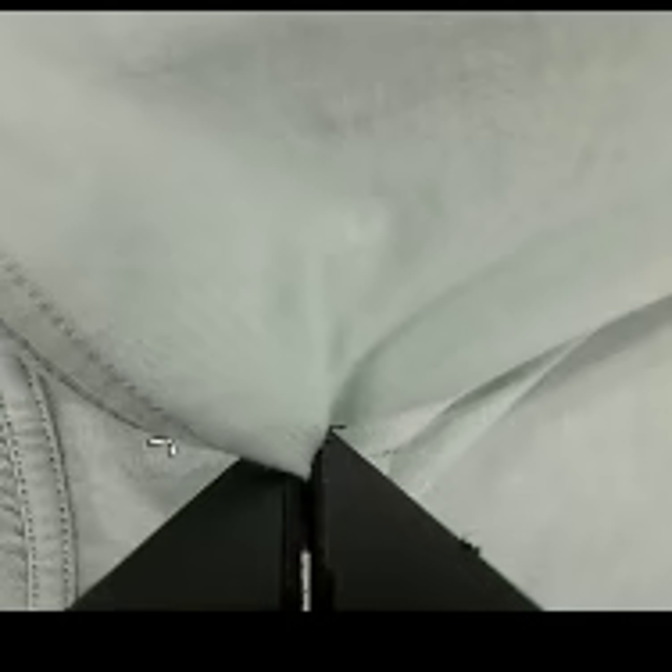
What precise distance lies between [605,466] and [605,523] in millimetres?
17

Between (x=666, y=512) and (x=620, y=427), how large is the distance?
0.100 ft

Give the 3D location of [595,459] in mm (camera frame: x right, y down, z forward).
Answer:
(71, 34, 237)

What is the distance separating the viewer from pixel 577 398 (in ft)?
0.77

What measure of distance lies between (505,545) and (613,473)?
36 millimetres

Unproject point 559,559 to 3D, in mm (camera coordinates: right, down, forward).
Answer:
(62, 62, 239)

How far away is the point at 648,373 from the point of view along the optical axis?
23.7 centimetres

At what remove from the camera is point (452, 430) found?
0.732 feet

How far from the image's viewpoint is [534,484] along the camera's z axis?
0.769ft

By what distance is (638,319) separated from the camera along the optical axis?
0.23m

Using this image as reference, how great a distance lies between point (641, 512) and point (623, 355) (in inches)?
1.81

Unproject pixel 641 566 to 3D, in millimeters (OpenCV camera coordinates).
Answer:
(87, 65, 246)

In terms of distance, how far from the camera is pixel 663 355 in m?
0.24

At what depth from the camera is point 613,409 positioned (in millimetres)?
236

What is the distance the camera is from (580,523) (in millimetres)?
240

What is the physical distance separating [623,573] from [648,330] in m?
0.07

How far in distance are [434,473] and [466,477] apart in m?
0.01

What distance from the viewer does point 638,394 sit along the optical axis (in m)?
0.24
